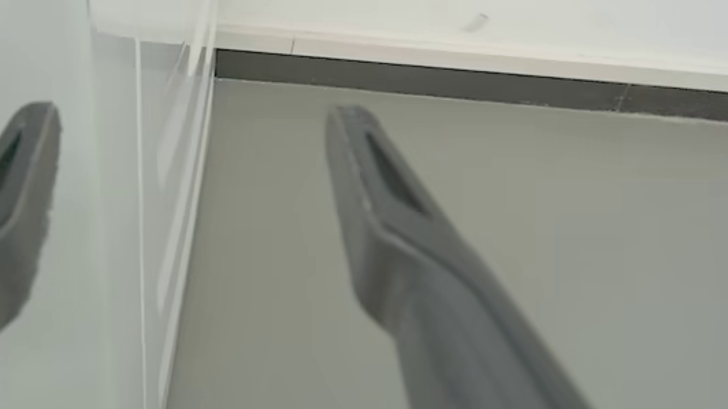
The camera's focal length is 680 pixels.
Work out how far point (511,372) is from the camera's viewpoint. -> about 7.7 centimeters
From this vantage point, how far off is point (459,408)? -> about 7.7 centimeters
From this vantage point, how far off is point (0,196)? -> about 8.0 centimeters
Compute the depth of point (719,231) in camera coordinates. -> about 79.0 centimeters
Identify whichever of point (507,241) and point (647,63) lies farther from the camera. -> point (647,63)
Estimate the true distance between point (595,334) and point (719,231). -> about 21.6 centimeters
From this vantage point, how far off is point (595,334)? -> about 66.6 centimeters
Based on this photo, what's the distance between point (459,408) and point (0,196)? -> about 5.9 centimeters
